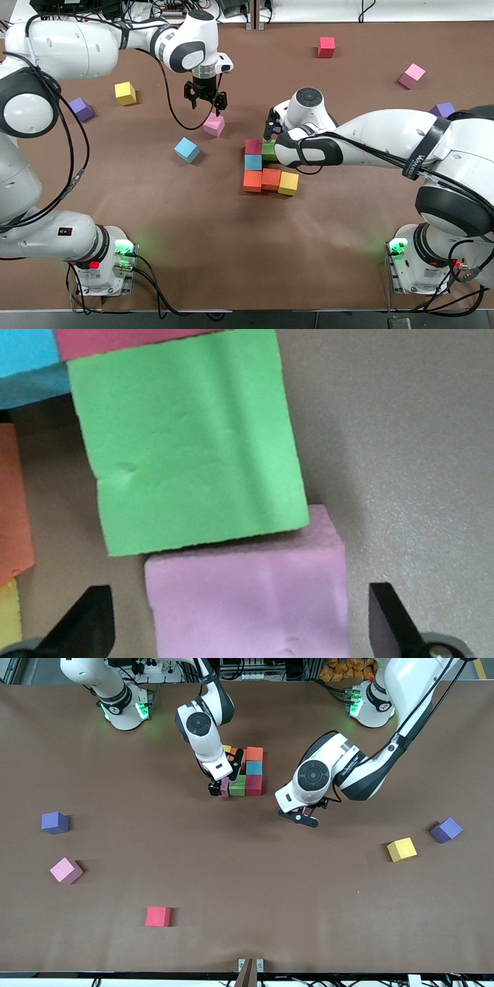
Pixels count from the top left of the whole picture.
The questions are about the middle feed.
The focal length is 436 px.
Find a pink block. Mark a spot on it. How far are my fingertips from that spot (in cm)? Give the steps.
Where the fingertips would meet: pixel (242, 589), depth ≈ 16.4 cm
Pink block: pixel (246, 621), depth ≈ 12.5 cm
Ahead = object depth - fingertip depth = 12.5 - 16.4 = -3.9 cm
Right of the fingertips ≈ 0.4 cm
Down from the fingertips ≈ -0.5 cm
Total distance = √(ahead² + right² + down²) = √((-3.9)² + 0.4² + (-0.5)²) = 4.0 cm
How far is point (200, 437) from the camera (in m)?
0.124
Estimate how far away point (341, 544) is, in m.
0.126
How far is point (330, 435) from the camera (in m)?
0.182
